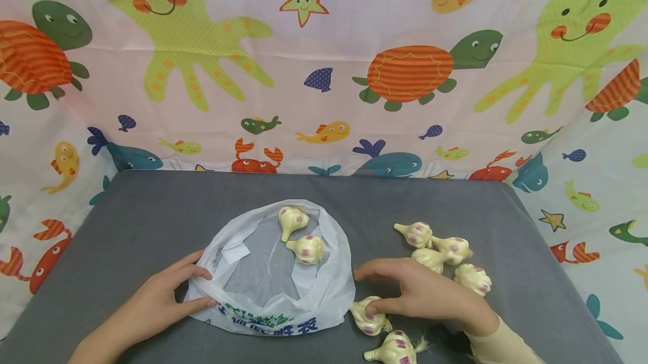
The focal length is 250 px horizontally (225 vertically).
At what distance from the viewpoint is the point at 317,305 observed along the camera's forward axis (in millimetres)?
403

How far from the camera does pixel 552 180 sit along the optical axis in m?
0.608

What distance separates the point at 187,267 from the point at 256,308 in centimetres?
14.0

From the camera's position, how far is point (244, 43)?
37.9cm

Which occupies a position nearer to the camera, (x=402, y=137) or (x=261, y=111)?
(x=261, y=111)

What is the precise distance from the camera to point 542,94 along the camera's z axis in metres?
0.460

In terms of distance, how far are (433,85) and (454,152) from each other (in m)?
0.214

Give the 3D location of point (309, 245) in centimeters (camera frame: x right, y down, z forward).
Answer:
(-2.3, 13.0, 45.2)

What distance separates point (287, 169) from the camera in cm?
61.8

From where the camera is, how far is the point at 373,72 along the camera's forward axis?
420 millimetres

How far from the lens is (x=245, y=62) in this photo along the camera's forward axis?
1.318 feet

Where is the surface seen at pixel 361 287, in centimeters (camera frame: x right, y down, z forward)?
(7.1, 21.3, 44.6)

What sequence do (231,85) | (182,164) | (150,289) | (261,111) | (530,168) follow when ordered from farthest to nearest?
(530,168)
(182,164)
(261,111)
(231,85)
(150,289)

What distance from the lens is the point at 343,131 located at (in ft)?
1.714

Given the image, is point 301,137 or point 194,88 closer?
point 194,88

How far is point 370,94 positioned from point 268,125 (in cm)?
21.2

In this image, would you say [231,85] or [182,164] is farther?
[182,164]

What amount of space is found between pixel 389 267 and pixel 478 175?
0.468m

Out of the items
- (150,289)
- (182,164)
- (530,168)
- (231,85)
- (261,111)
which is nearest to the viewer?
(150,289)

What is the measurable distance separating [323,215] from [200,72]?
1.223ft

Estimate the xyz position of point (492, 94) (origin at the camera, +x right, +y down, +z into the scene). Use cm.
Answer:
(31.9, -18.3, 46.0)

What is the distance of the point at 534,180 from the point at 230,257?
2.578 feet

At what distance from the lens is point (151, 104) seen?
459mm
